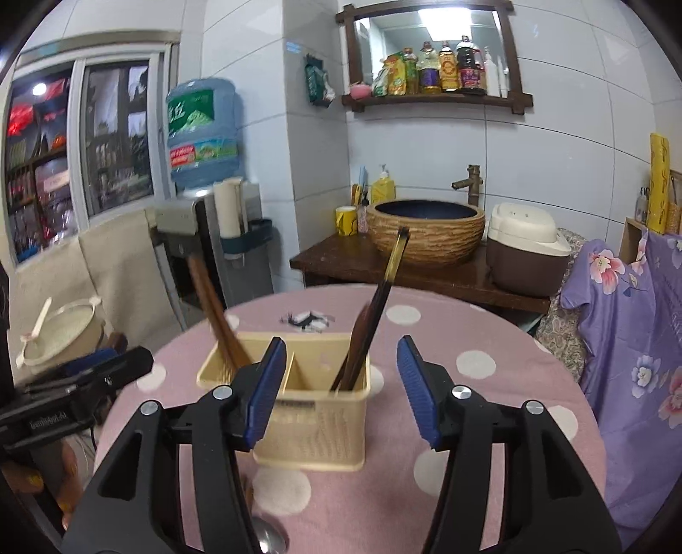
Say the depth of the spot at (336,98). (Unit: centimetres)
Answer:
91.1
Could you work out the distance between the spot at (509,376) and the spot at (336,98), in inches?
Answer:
43.5
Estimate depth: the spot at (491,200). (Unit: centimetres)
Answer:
87.1
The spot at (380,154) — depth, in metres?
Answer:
1.013
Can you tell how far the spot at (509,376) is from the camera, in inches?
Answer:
13.0
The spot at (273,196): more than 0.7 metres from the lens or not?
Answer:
yes
